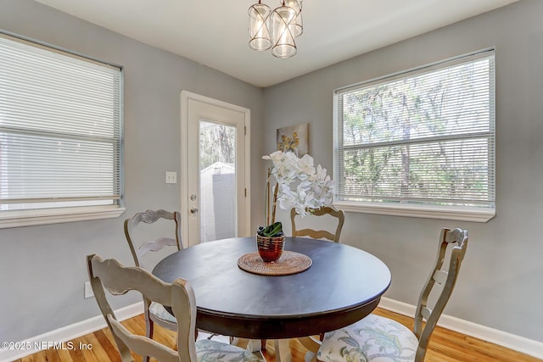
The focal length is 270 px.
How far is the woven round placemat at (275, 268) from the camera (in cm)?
129.8
